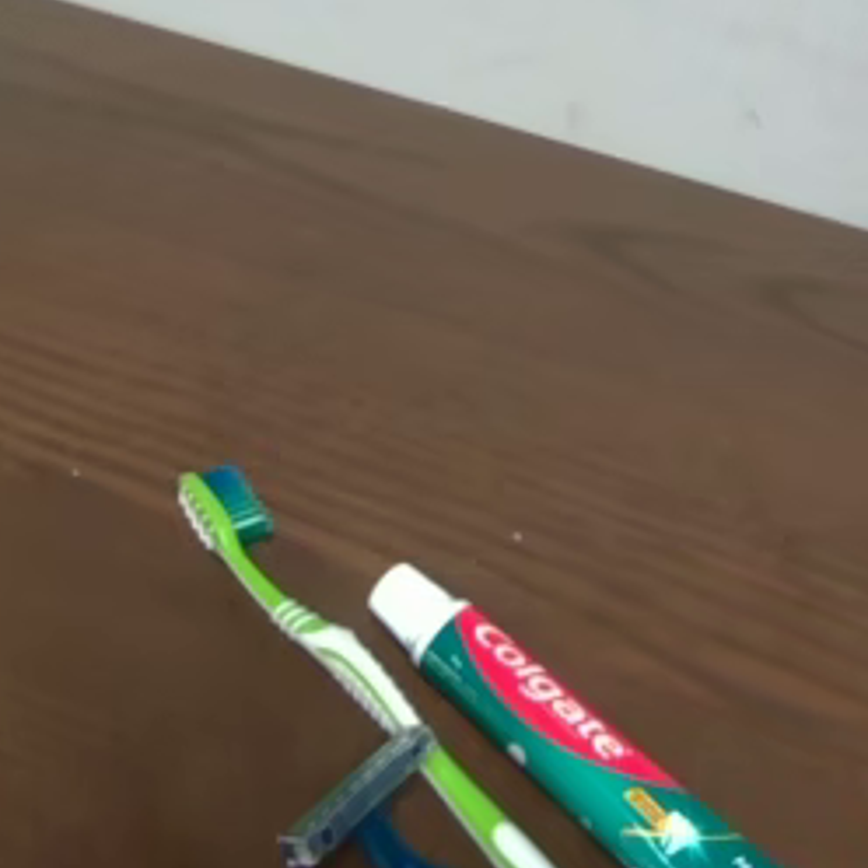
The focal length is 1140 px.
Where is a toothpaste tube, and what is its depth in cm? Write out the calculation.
Location: (631, 810)
Opposite edges: (557, 796), (615, 729)
Apparent span = sqrt((615 - 557)^2 + (796 - 729)^2) = 89 px
Real span: about 2.1 cm
Depth = focal length * real span / apparent span = 1140 * 2.1 / 89 = 26.9 cm
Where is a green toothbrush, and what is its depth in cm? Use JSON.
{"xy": [218, 498], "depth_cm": 33.0}
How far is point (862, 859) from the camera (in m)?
0.284
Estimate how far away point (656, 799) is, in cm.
26.5
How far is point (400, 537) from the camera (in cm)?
34.8
